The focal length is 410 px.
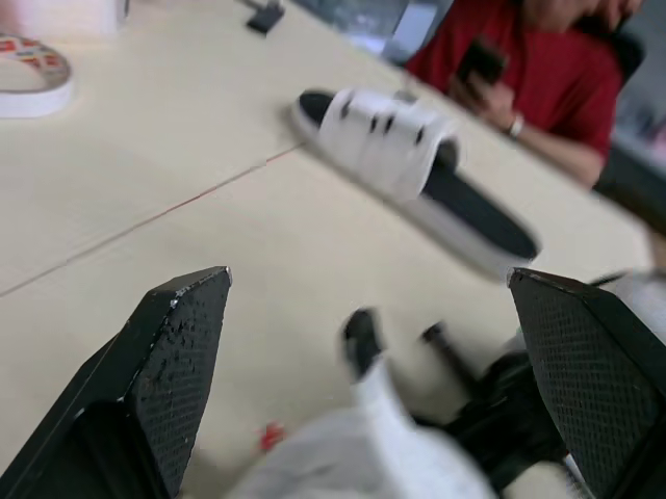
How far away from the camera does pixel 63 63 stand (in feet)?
0.986

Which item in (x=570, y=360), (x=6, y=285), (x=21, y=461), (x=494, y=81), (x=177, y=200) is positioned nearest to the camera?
(x=21, y=461)

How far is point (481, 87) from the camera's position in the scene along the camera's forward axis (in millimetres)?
729

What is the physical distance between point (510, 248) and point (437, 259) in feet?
0.186

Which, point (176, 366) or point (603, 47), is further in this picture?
point (603, 47)

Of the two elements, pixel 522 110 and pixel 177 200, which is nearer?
pixel 177 200

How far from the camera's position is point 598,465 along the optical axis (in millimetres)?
69

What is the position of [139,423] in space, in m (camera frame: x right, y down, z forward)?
(-0.028, 0.025, 0.059)

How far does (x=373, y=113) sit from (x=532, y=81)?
2.305ft

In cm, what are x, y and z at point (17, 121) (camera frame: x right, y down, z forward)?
(-21.1, -8.6, 26.9)

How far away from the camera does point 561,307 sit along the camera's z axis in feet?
0.265

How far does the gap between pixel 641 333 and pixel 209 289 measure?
8.1 cm

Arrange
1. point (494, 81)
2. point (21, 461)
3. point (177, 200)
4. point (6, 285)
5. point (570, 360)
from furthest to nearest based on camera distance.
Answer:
point (494, 81) > point (177, 200) > point (6, 285) > point (570, 360) > point (21, 461)

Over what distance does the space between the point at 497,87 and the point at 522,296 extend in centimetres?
76.3

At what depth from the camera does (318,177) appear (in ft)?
1.160

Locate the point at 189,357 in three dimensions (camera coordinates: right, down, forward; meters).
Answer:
(-0.027, 0.020, 0.075)

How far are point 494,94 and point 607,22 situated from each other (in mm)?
366

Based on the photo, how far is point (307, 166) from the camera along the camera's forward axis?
1.173 ft

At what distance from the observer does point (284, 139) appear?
374mm

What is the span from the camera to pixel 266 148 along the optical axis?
355 mm

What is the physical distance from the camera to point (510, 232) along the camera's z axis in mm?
344

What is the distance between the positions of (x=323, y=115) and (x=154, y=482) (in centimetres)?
33.8

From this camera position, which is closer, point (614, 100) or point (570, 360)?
point (570, 360)
